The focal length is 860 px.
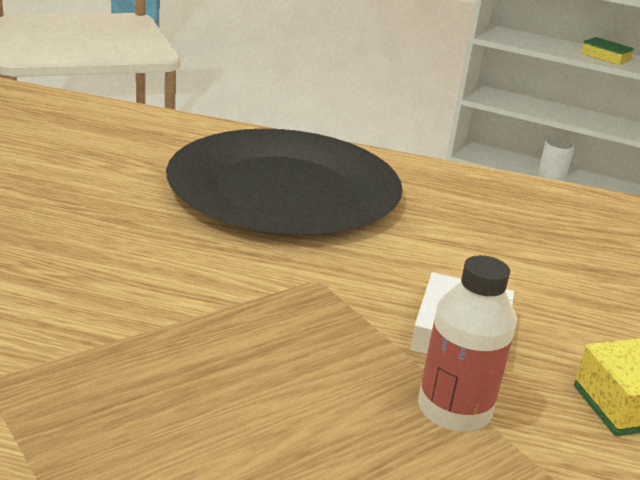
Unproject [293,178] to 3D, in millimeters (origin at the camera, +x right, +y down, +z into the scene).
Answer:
(-28, -65, 903)

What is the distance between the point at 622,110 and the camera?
93.73 inches

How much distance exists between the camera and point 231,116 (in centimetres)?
304.8

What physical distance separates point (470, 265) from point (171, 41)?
132.23 inches

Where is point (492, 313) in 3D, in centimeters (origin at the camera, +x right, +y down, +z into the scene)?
(11.2, 4.8, 55.4)

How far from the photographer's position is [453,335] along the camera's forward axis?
0.560 m

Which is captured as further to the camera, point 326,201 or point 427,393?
point 326,201

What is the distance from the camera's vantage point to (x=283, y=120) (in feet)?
10.053

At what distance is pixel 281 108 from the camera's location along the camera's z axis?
10.376 feet

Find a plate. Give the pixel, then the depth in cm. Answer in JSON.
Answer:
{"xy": [284, 181], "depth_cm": 89.5}

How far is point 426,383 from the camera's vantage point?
596 millimetres

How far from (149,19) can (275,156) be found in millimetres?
1603

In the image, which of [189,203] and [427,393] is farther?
[189,203]

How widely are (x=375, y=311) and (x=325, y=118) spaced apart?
2.462m

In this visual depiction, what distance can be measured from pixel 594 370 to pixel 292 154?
44.5 centimetres

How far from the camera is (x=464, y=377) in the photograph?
570 mm

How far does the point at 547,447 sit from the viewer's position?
0.588 m
